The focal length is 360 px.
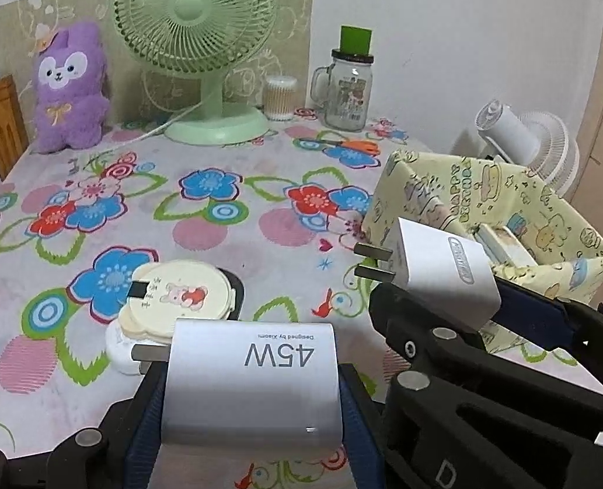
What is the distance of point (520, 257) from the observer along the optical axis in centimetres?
32.5

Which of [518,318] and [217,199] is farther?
[217,199]

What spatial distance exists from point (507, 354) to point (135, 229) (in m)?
0.369

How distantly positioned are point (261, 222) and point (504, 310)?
10.39 inches

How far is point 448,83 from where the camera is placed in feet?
2.529

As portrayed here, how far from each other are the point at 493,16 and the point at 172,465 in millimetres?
1049

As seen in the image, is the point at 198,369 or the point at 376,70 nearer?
the point at 198,369

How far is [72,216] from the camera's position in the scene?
1.127 ft

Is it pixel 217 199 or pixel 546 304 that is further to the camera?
pixel 217 199

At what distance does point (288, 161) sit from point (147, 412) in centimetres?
43.3

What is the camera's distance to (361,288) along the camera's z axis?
0.303 metres

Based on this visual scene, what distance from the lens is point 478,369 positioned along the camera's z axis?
0.240 feet

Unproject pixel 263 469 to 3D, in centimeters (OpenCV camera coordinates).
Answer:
(-1.8, 12.8, 17.5)

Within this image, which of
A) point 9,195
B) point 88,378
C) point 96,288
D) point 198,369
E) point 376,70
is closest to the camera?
point 198,369

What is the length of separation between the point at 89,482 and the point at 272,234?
11.95 inches

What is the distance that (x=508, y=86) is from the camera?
82.2 cm

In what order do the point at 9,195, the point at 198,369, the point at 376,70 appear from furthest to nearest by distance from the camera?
1. the point at 376,70
2. the point at 9,195
3. the point at 198,369

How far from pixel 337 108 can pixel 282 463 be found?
21.66 inches

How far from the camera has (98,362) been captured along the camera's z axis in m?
0.213

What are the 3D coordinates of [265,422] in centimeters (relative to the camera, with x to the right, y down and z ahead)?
(-0.9, 5.2, 9.5)

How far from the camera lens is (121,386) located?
202 millimetres

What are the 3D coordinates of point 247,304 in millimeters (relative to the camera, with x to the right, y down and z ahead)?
(-42, 47, 275)

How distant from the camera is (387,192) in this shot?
301mm
